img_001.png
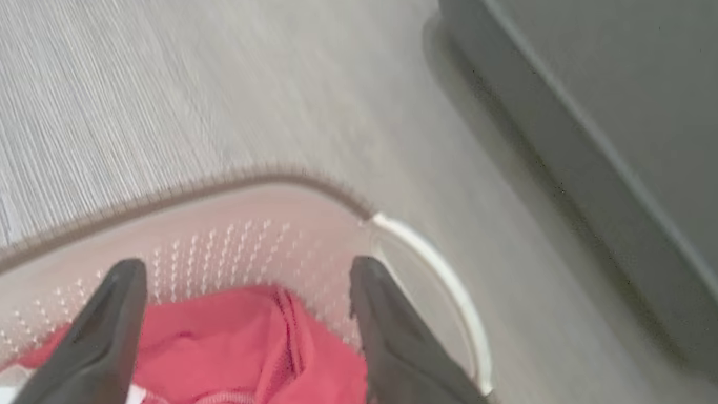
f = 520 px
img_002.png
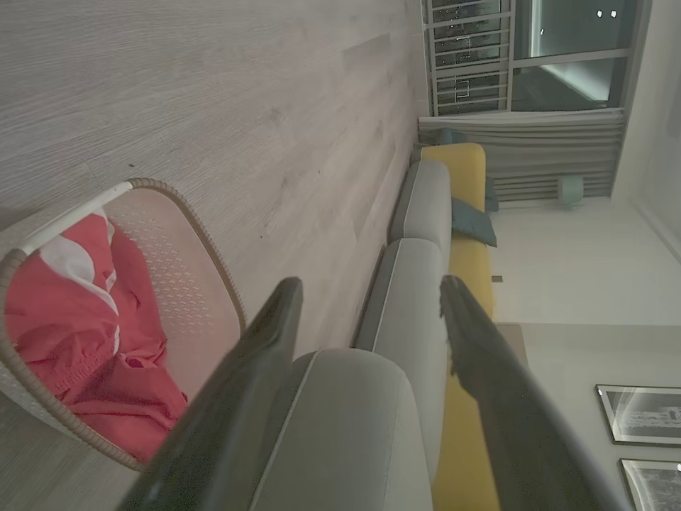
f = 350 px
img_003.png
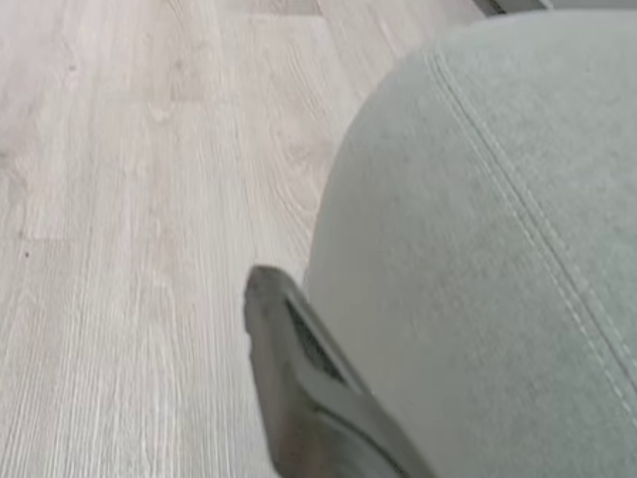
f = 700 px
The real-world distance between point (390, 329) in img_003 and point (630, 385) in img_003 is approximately 14.4cm.
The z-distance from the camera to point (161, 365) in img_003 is 67.3cm.
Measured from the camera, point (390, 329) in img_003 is 41.2cm away.
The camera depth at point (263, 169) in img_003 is 93.3cm.
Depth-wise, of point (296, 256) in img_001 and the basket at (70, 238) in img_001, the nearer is the basket at (70, 238) in img_001.
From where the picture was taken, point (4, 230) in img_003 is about 76.0cm away.
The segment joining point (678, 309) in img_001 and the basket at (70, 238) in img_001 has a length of 50.4cm.
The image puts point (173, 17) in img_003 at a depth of 123.3cm.
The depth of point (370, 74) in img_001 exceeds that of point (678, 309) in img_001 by 10.1cm.
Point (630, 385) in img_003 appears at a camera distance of 28.4cm.
